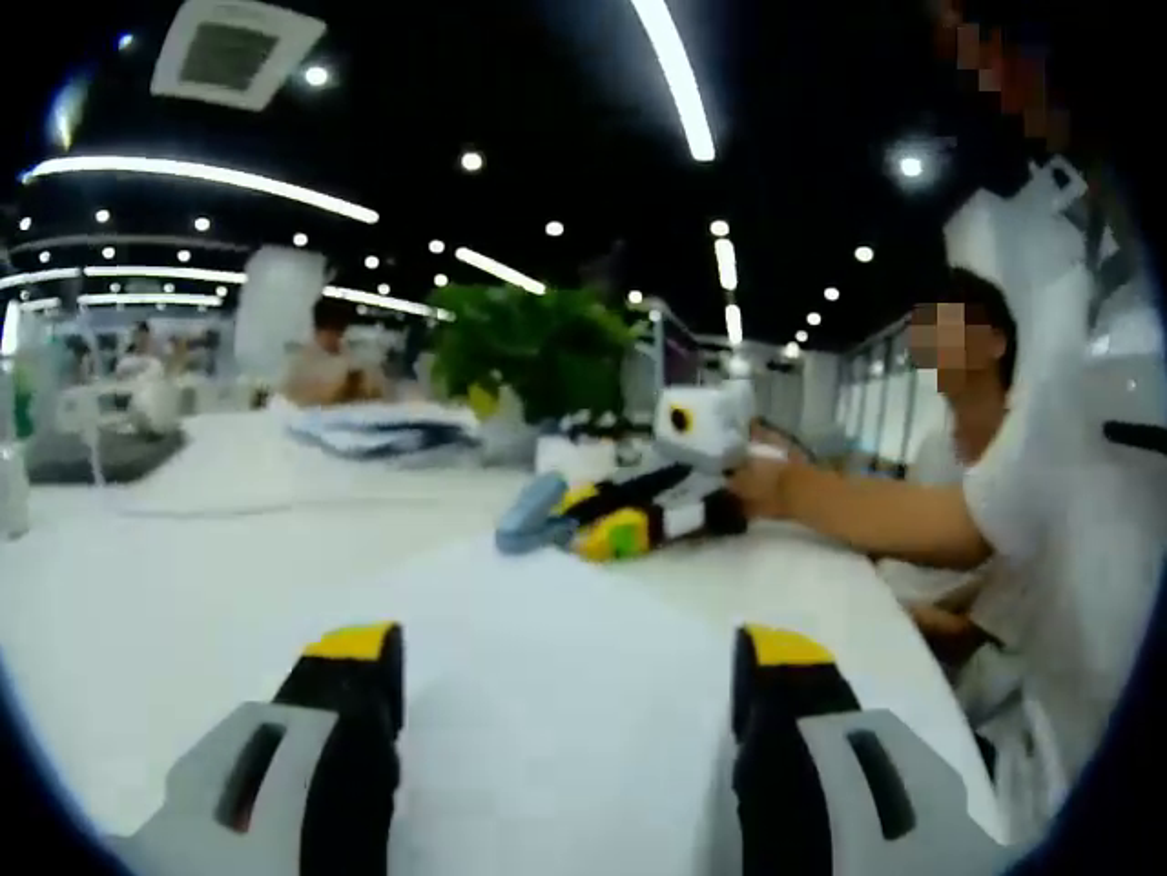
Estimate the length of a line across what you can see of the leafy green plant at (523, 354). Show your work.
True span ≈ 27.8 cm
Endpoints: (434, 354), (624, 354)
Apparent span = 624 − 434 = 190 px
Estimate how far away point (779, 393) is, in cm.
577.6
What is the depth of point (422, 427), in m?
0.553
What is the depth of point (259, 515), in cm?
23.0
